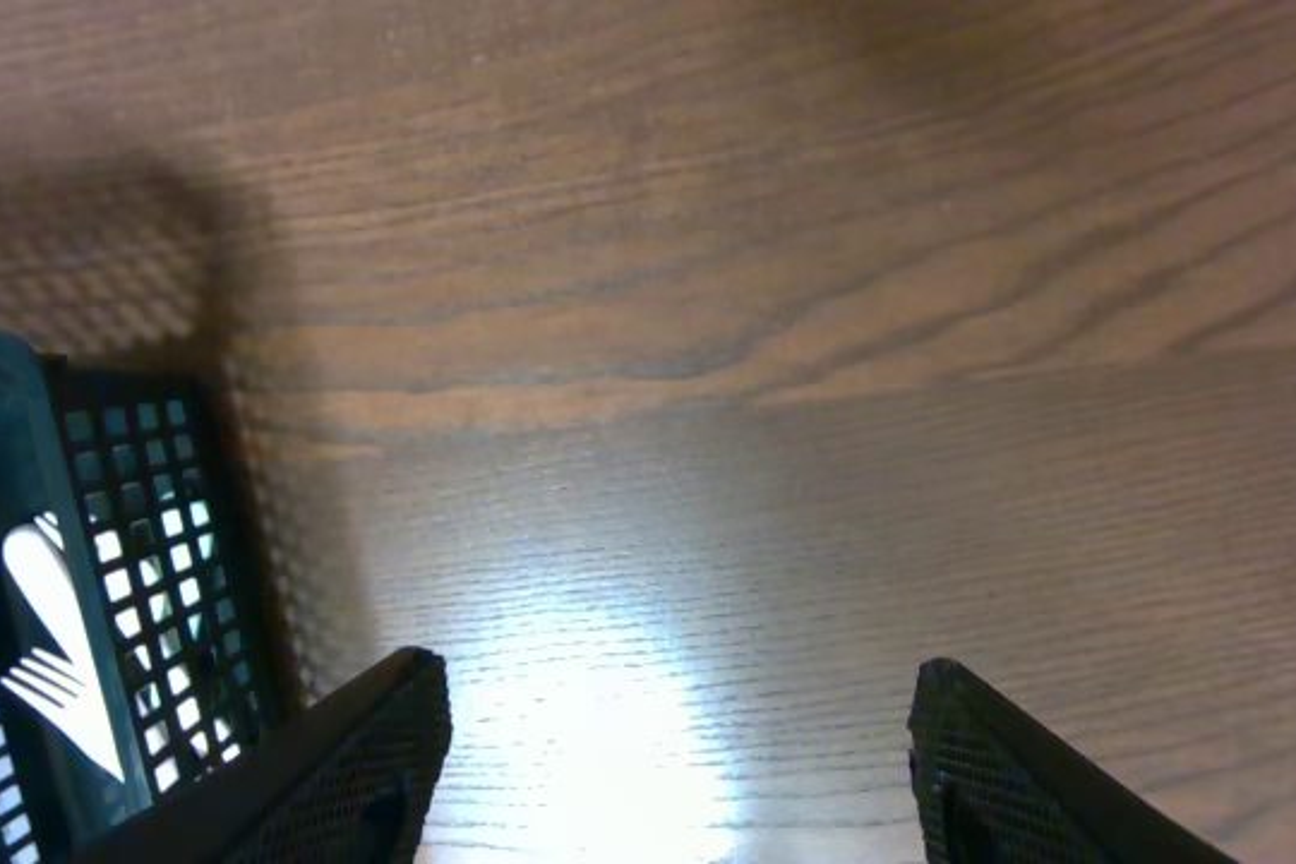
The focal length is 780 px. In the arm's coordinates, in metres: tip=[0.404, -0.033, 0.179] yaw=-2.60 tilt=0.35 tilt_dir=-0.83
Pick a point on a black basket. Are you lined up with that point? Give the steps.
Black basket: at (66, 454)
Going straight down, the gripper lands at: (715, 480)
Gap right in the image ≈ -0.179 m
Gap up in the image ≈ 0.018 m
Image right, in the arm's axes = (cos(yaw), sin(yaw)) = (cos(-2.60), sin(-2.60)) = (-0.857, -0.516)
Image up, in the arm's axes = (-sin(yaw), cos(yaw)) = (0.516, -0.857)
Move = gap right * image right + gap up * image up = -0.179 * (-0.857, -0.516) + 0.018 * (0.516, -0.857) = (0.163, 0.077) m
Target = tip + move = (0.404, -0.033) + (0.163, 0.077) = (0.567, 0.044) m
Length of the move = sqrt(0.163^2 + 0.077^2) = 0.180 m
Lined up (within 0.02 m)? 0.180 >= 0.02, so no
